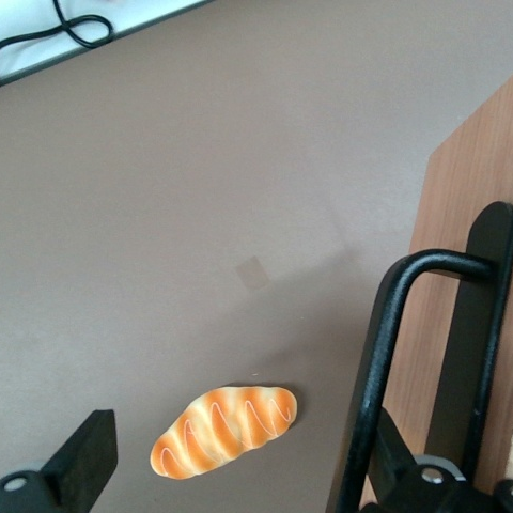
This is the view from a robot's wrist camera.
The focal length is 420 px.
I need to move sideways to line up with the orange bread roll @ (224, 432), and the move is 2.1 cm to the left.
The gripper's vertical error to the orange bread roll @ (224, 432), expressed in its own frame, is 11.8 cm down.
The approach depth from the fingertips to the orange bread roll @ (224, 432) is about 16.4 cm.
